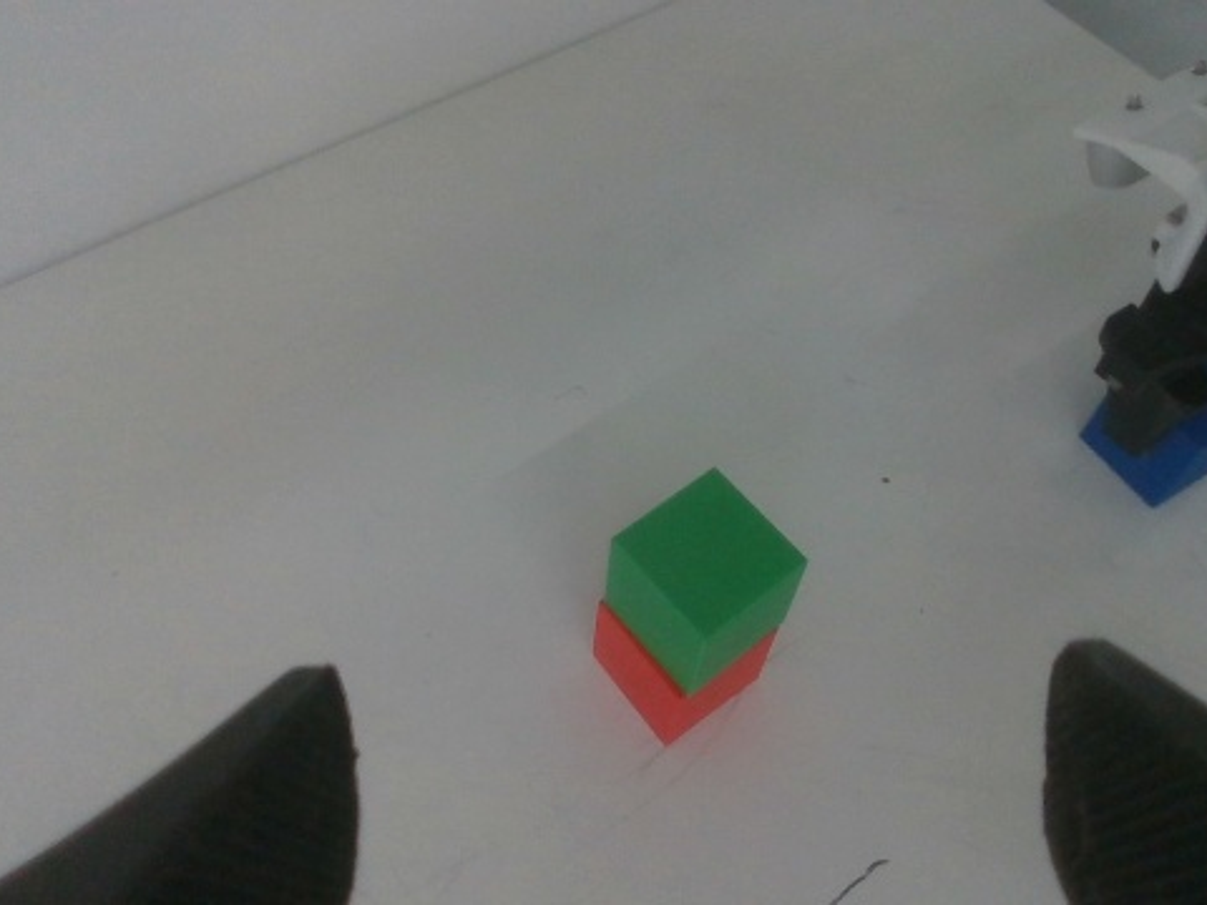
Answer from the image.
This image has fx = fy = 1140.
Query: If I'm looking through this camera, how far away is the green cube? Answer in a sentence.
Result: The green cube sits about 15 in away.
